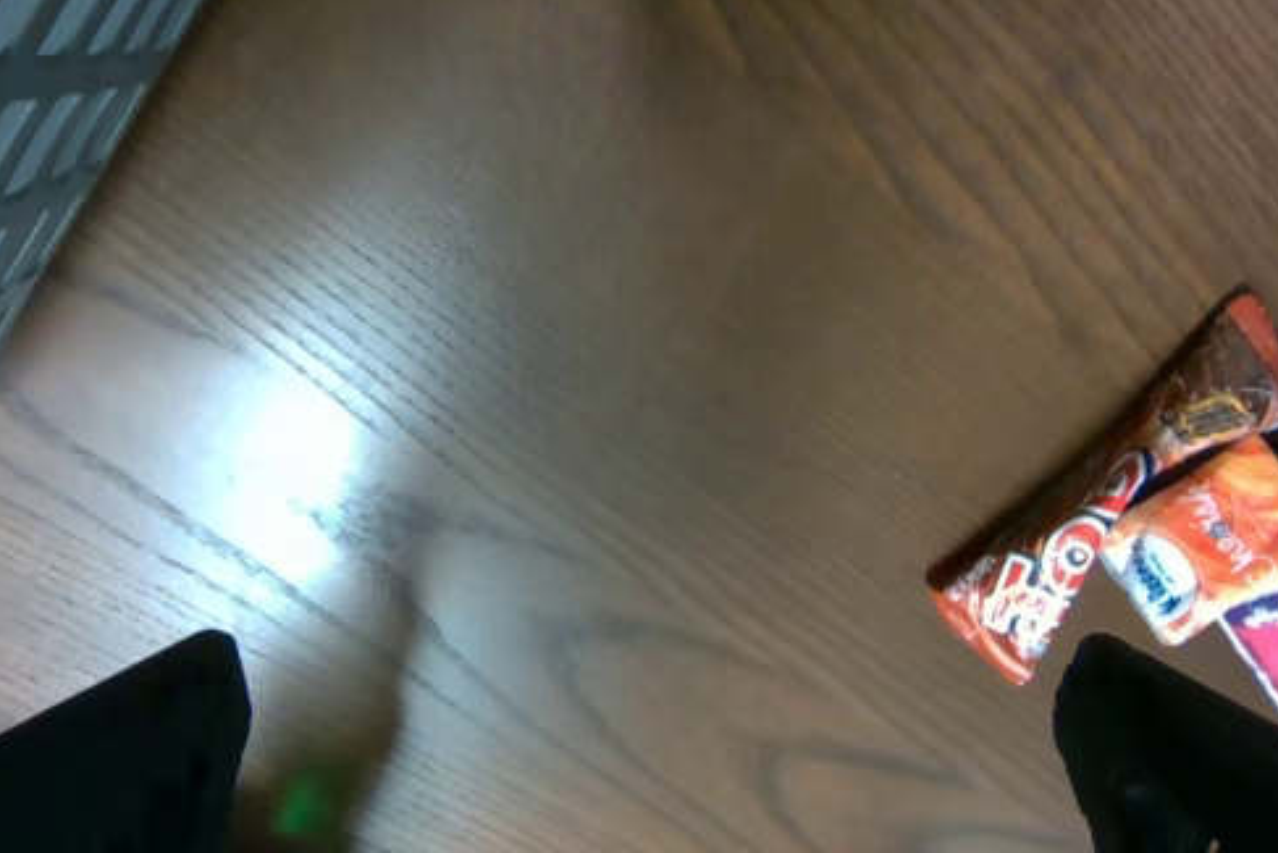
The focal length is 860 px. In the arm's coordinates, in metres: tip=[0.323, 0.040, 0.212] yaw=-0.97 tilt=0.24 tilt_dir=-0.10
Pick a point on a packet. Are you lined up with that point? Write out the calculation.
Packet: at (1229, 392)
Spot straight below the gripper: (549, 306)
Gap right in the image ≈ 0.257 m
Gap up in the image ≈ -0.030 m
Image right, in the arm's axes = (cos(yaw), sin(yaw)) = (cos(-0.97), sin(-0.97)) = (0.565, -0.825)
Image up, in the arm's axes = (-sin(yaw), cos(yaw)) = (0.825, 0.565)
Move = gap right · image right + gap up · image up = 0.257 · (0.565, -0.825) + (-0.030) · (0.825, 0.565) = (0.120, -0.229) m
Goal = tip + move = (0.323, 0.040) + (0.120, -0.229) = (0.443, -0.189) m
Length of the move = √(0.120² + (-0.229)²) = 0.259 m
Lined up (within 0.02 m)? 0.259 ≥ 0.02, so no
